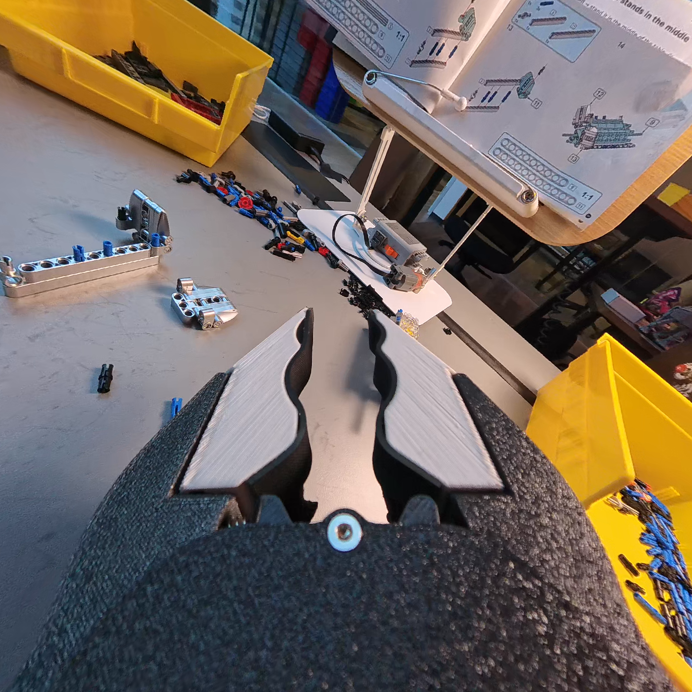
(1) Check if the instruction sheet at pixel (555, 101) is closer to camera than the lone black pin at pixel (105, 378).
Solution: No
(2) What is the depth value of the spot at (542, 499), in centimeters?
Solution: Approx. 6.1cm
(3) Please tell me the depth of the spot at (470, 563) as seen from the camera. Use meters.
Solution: Approx. 0.048m
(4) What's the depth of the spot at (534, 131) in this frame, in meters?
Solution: Approx. 0.265m
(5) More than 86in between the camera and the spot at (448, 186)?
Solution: Yes
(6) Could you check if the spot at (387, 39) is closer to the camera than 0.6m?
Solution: Yes
